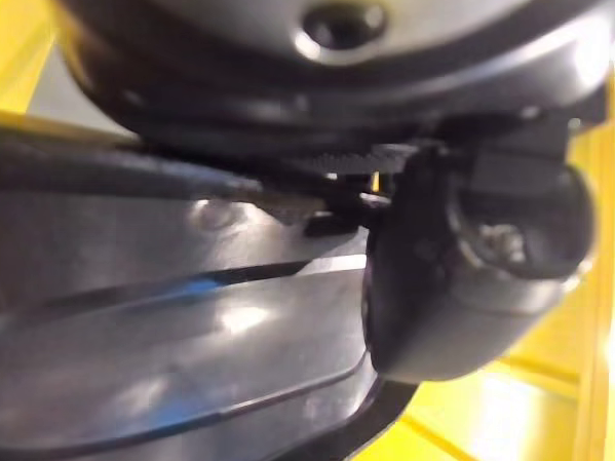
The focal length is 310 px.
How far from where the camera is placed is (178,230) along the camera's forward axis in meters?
0.072

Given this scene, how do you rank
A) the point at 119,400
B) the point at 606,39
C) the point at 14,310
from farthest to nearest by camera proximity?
1. the point at 119,400
2. the point at 14,310
3. the point at 606,39

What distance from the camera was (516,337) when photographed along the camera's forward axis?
5.4 centimetres

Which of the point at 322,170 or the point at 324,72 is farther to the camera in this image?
the point at 322,170

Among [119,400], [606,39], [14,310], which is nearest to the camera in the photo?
[606,39]

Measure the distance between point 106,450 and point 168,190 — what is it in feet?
0.235

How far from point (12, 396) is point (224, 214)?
0.057 metres

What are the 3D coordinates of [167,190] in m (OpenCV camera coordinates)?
(-0.030, -0.008, 0.067)

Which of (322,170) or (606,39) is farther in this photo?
(322,170)

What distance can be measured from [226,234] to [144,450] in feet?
0.217

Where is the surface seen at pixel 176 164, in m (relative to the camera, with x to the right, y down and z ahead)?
(-0.026, -0.013, 0.064)

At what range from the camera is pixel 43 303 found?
6.4 centimetres

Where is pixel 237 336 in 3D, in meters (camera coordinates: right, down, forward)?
(-0.023, 0.035, 0.100)

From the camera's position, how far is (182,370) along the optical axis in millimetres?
91

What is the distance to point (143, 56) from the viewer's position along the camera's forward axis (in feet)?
0.160

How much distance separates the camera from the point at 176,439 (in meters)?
0.091

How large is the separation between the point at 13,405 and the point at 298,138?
0.262 feet

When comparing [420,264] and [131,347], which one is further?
[131,347]

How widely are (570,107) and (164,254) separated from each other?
3.19 inches

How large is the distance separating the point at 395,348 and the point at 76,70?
0.275 ft

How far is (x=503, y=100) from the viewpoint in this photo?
0.045 meters

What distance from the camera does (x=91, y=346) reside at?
0.236 feet

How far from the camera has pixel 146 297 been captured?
7.4cm
